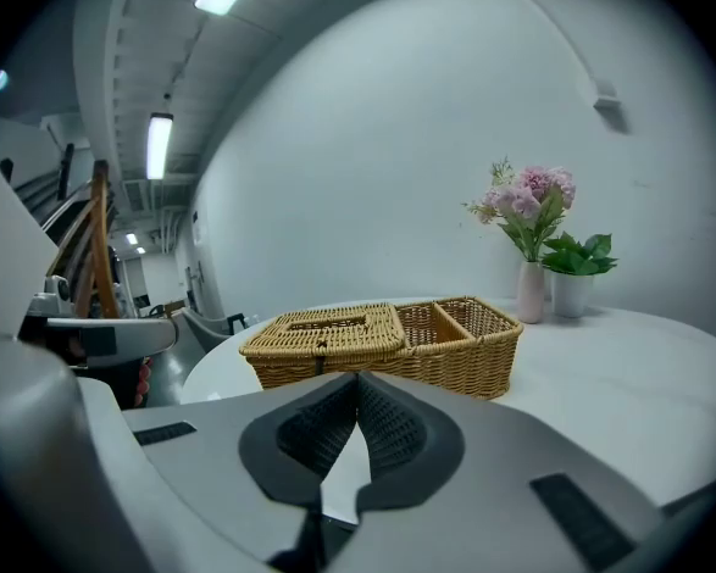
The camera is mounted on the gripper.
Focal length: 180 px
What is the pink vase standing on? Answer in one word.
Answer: Table
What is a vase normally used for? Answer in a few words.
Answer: Holding flowers
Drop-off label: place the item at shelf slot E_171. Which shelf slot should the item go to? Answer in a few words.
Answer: Shelf slot E_171
Along the viewing direction, how far away is the surface at (276, 293)? Tell me briefly.
Answer: 117.5 cm from the camera.
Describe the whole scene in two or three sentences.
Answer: A gripper with dark, textured fingers points toward a round white table against a pale wall. A woven basket sits on the table, with a pink vase of flowers and a potted green plant behind it. To the left, a long room with ceiling lights stretches into the background.
